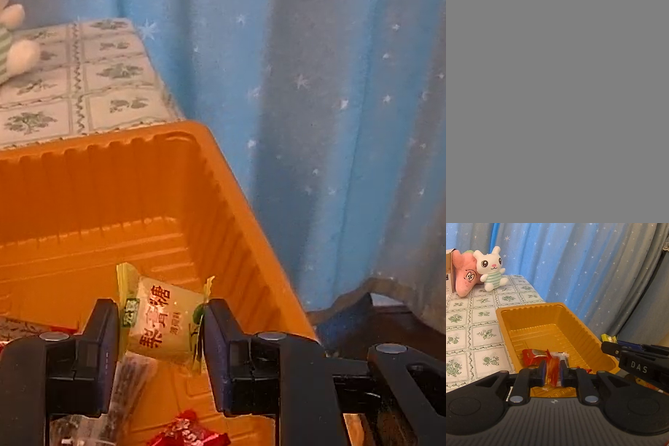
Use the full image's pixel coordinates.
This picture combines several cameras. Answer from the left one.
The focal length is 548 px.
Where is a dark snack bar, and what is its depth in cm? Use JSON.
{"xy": [130, 389], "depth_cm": 27.0}
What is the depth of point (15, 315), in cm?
34.2
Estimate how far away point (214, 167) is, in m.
0.352
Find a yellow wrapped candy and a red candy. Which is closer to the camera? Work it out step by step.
Yellow wrapped candy: pixel (166, 320), depth ≈ 13.7 cm
Red candy: pixel (188, 436), depth ≈ 24.3 cm
Depths: 13.7 < 24.3
Answer: yellow wrapped candy
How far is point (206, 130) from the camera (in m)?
0.391
